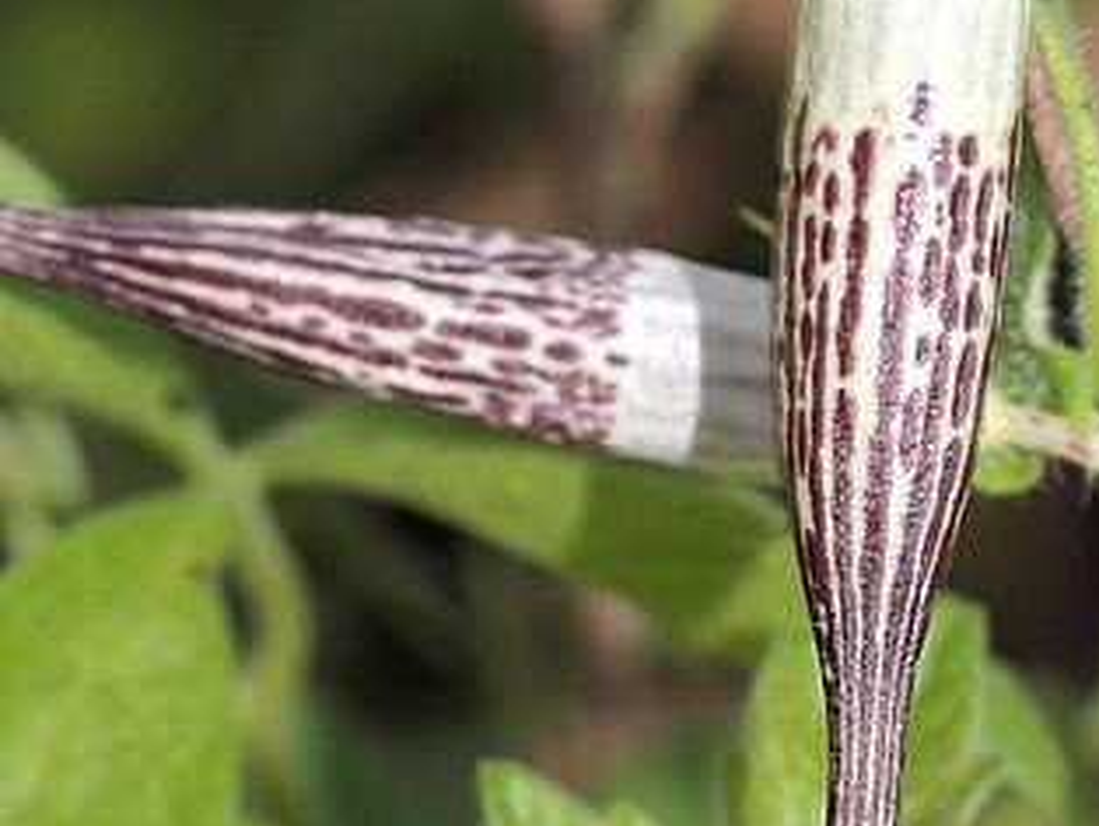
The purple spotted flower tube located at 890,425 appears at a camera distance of 18.7 cm.
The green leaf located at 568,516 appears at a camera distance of 22.7 cm.
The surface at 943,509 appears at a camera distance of 18.8 cm.
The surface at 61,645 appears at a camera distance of 22.2 cm.
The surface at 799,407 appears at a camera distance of 18.8 cm.
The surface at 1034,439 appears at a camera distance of 19.7 cm.
